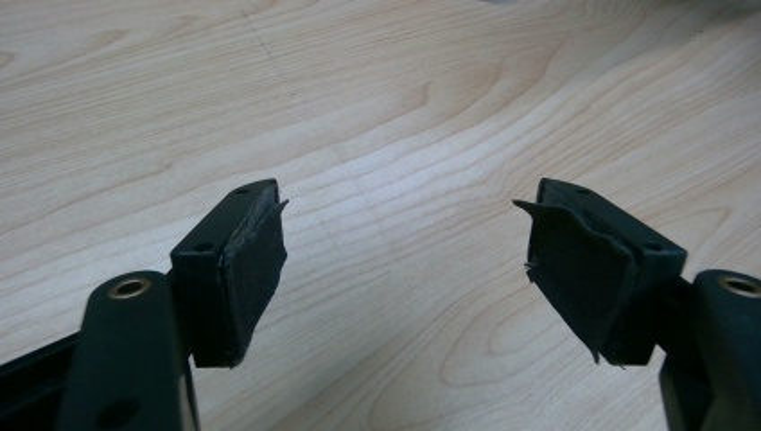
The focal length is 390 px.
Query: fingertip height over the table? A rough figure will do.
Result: 2 in
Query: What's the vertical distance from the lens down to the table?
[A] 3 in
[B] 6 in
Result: B
